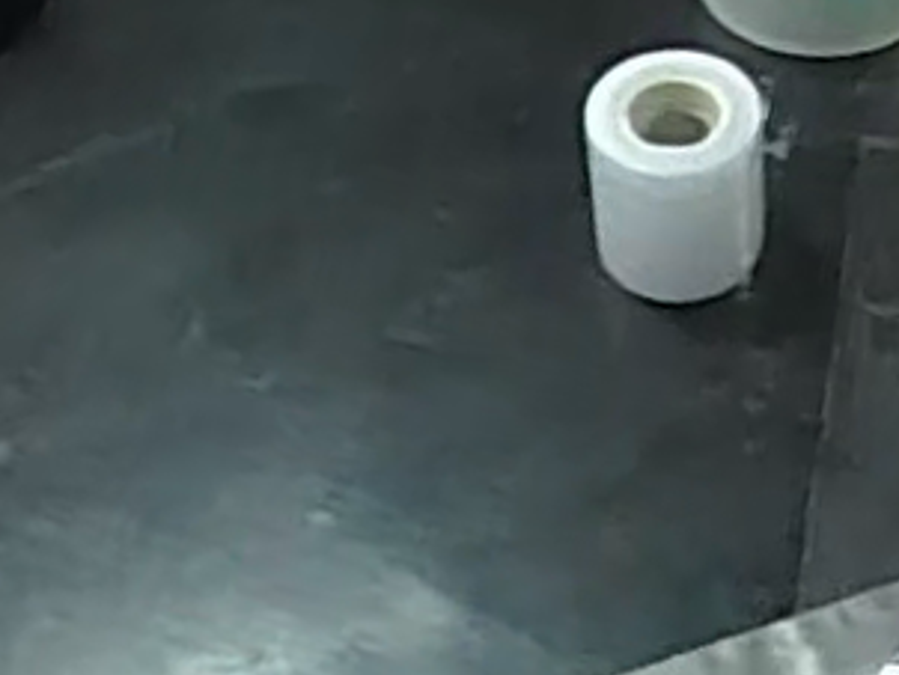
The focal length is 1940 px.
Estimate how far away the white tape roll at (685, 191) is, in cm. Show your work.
Opposite edges: (673, 48), (673, 304)
Actual size ≈ 8.9 cm
Apparent size = 304 - 48 = 256 px
Distance from the camera = focal length × actual size / apparent size = 1940 × 8.9 / 256 = 67.4 cm
